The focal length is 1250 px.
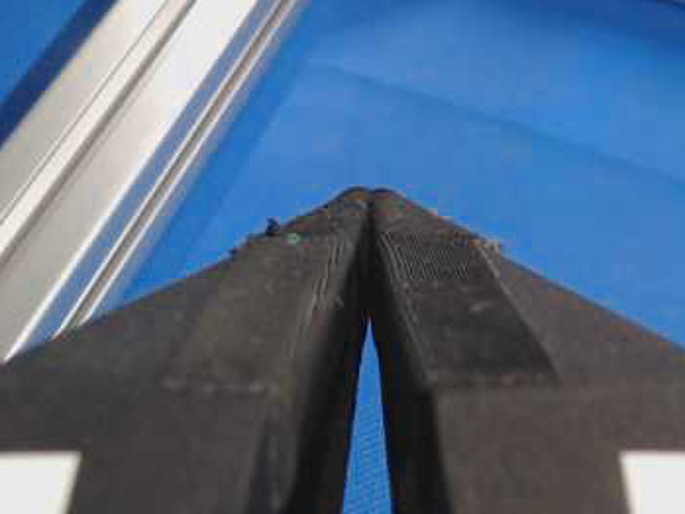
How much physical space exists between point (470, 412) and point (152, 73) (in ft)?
0.753

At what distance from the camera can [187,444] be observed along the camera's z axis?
7.3cm

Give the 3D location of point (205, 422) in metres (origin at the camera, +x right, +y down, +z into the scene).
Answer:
(-0.008, 0.010, 0.075)

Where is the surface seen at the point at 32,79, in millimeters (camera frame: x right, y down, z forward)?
(-79, -45, 316)

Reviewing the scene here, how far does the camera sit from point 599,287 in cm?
28.2

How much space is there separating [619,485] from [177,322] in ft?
0.121

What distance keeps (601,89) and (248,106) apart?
9.1 centimetres

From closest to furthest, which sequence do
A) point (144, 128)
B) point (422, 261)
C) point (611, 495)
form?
point (611, 495)
point (422, 261)
point (144, 128)

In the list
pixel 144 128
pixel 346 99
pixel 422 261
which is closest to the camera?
pixel 422 261

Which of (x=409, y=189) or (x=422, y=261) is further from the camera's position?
(x=409, y=189)

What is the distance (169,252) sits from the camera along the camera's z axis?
0.284 m

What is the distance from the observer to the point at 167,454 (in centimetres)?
7.2

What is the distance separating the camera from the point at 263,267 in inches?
4.28

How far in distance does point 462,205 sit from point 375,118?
0.112 feet

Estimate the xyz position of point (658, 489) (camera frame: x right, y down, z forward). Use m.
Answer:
(0.017, 0.013, 0.069)

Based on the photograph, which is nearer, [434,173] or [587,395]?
[587,395]

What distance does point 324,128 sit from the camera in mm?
308

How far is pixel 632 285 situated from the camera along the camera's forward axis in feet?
0.927

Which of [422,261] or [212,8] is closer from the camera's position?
[422,261]

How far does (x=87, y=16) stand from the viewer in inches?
13.03

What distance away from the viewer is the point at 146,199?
0.281 m

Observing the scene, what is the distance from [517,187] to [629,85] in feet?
0.159

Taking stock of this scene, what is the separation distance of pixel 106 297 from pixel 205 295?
0.575ft
